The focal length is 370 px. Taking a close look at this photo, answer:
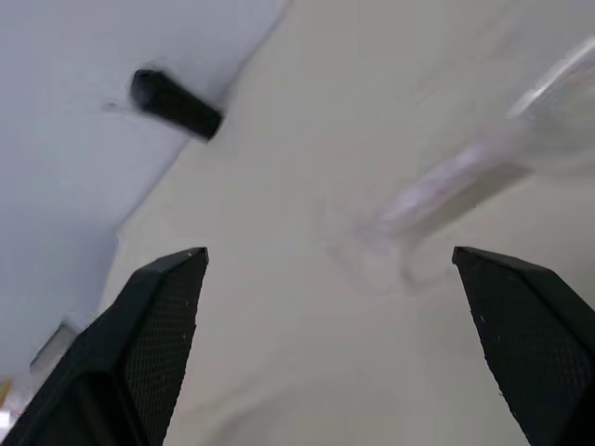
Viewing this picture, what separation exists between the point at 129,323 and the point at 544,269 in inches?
3.21

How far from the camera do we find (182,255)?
0.091 meters

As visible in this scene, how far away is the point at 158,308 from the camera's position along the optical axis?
0.226 ft

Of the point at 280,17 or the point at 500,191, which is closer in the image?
the point at 500,191

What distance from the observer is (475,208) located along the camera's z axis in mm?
200

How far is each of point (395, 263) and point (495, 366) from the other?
0.487ft

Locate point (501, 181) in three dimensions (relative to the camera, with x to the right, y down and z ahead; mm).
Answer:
(111, -22, 193)

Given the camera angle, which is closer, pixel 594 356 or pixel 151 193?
pixel 594 356

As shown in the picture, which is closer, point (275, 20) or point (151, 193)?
point (275, 20)

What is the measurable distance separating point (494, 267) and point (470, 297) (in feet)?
0.050

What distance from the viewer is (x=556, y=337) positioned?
2.53 inches

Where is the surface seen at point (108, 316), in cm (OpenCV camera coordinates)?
(-3.2, 1.6, 6.4)

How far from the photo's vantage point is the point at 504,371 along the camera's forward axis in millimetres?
79

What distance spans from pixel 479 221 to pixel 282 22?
0.490 metres

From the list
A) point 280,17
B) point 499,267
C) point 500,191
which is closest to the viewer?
point 499,267

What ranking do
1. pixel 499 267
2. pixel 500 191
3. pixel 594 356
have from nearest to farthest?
pixel 594 356 → pixel 499 267 → pixel 500 191

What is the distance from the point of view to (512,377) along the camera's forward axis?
0.251 feet

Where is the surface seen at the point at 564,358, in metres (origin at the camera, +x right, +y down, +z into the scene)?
(0.047, 0.023, 0.062)

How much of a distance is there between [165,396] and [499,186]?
190 mm

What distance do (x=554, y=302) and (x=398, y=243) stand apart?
168 mm

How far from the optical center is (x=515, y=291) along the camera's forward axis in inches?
2.97

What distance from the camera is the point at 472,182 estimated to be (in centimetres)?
20.6

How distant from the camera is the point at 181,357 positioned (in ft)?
0.265
